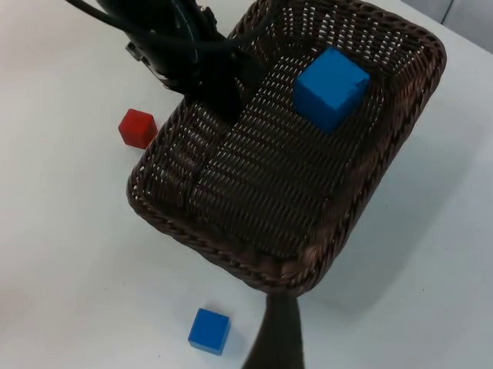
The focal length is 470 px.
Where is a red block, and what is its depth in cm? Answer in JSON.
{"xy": [137, 127], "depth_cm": 49.8}
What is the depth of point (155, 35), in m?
0.341
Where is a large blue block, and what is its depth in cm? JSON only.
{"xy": [331, 86], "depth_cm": 46.5}
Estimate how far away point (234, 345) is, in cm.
42.6
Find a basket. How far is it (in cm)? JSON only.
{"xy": [293, 154], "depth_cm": 49.4}
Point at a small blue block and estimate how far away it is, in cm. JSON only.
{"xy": [209, 331], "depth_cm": 40.4}
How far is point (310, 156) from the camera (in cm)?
49.3
